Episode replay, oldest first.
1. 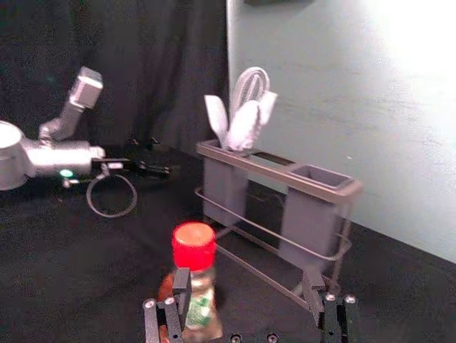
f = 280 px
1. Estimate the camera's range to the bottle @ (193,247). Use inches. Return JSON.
{"result_in": 7.8}
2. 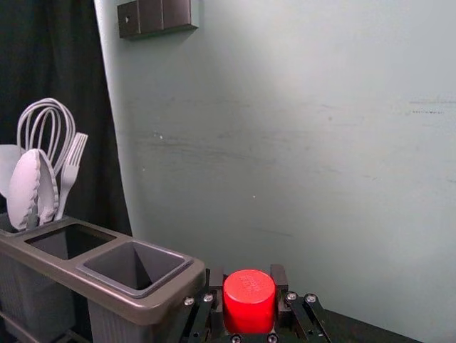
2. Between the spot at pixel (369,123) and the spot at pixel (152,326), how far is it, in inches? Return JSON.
{"result_in": 22.5}
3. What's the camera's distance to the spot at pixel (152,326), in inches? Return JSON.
{"result_in": 6.4}
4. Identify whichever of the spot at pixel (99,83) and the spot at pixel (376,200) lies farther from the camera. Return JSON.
{"result": "spot at pixel (99,83)"}
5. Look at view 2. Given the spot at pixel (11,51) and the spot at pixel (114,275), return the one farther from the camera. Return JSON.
{"result": "spot at pixel (11,51)"}
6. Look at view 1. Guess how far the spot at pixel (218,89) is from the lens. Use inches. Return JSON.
{"result_in": 40.0}
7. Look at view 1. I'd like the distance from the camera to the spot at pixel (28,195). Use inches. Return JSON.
{"result_in": 22.7}
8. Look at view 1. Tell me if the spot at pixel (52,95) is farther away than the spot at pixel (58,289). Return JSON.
{"result": true}
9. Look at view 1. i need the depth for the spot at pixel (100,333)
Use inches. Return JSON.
{"result_in": 12.5}
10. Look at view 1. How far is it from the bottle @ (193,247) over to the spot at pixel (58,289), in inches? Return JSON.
{"result_in": 11.2}
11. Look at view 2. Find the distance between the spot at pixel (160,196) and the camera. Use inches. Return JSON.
{"result_in": 36.4}
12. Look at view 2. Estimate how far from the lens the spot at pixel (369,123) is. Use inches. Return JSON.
{"result_in": 22.9}
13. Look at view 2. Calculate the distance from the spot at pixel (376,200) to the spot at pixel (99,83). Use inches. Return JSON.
{"result_in": 32.2}
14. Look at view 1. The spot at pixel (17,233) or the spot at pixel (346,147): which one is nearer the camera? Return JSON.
{"result": "spot at pixel (17,233)"}
